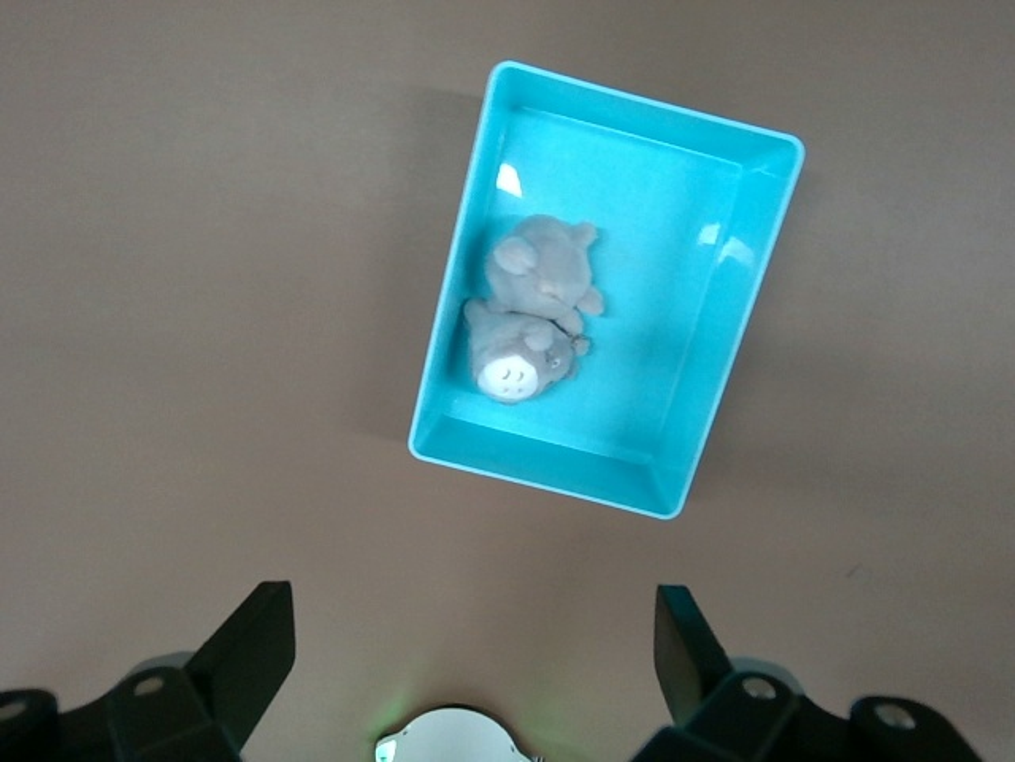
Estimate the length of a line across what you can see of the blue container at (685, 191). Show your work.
True size ≈ 32.4 cm
Edges: (554, 489), (651, 101)
Apparent size = √((651 - 554)² + (489 - 101)²) = 400 px
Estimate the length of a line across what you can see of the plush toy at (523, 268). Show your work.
True size ≈ 9.4 cm
Edges: (486, 262), (590, 281)
Apparent size = √((590 - 486)² + (281 - 262)²) = 106 px
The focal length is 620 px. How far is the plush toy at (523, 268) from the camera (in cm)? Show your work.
Depth = focal length × true size / apparent size = 620 × 9.4 / 106 = 55.0 cm
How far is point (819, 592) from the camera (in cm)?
66.0
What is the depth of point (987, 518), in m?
0.63
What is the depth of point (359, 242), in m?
0.58
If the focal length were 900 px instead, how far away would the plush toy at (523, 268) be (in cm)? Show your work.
Depth = focal length × true size / apparent size = 900 × 9.4 / 106 = 79.8 cm
